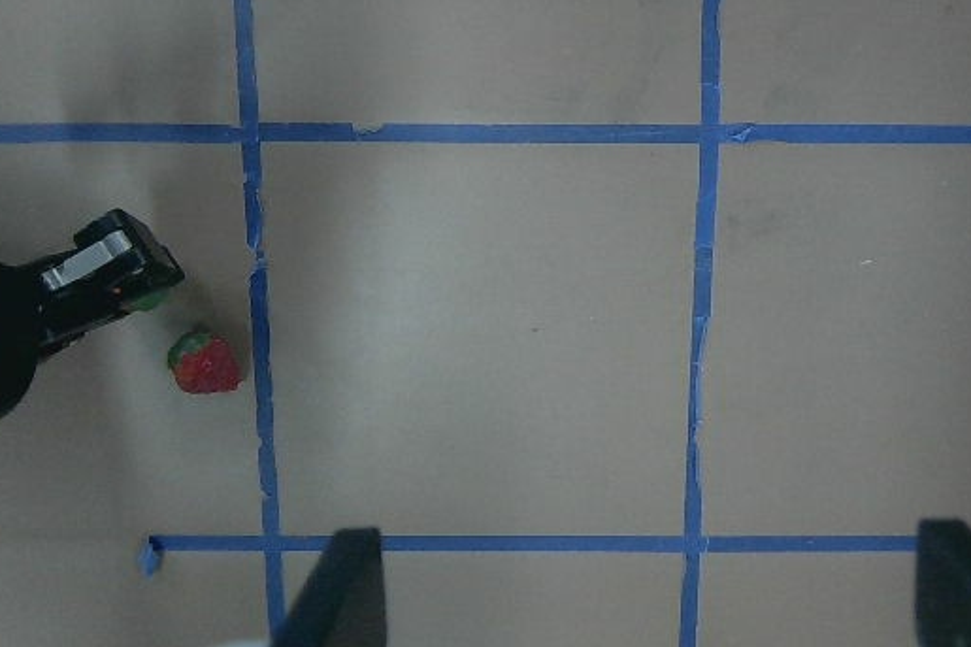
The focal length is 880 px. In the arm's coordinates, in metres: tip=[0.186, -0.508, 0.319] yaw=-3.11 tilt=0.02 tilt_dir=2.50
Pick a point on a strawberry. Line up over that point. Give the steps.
Strawberry: at (204, 366)
Spot straight below the gripper: (597, 268)
Gap right in the picture: about -0.207 m
Gap up in the picture: about -0.043 m
Picture right, in the arm's axes = (cos(yaw), sin(yaw)) = (cos(-3.11), sin(-3.11)) = (-1.000, -0.032)
Picture up, in the arm's axes = (-sin(yaw), cos(yaw)) = (0.032, -1.000)
Move = gap right * picture right + gap up * picture up = -0.207 * (-1.000, -0.032) + (-0.043) * (0.032, -1.000) = (0.206, 0.050) m
Target = tip + move = (0.186, -0.508) + (0.206, 0.050) = (0.392, -0.458) m
Distance to move = sqrt(0.206^2 + 0.050^2) = 0.212 m
Lined up already (within 0.02 m)? 0.212 >= 0.02, so no
